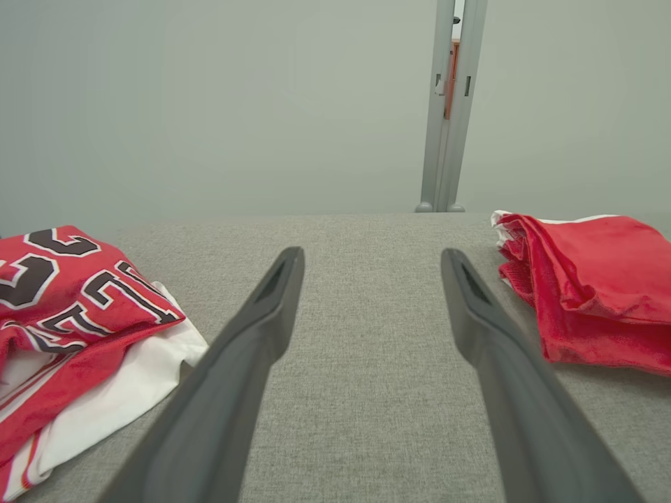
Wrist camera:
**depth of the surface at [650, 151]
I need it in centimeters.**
The surface at [650, 151] sits about 63.6 centimeters away.

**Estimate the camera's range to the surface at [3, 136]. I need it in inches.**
27.2 inches, roughly.

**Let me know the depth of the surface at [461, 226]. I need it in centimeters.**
Around 39.4 centimeters.

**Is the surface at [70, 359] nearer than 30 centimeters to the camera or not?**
Yep

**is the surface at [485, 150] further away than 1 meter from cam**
Nope

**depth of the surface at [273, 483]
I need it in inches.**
It's roughly 7.0 inches from the lens.

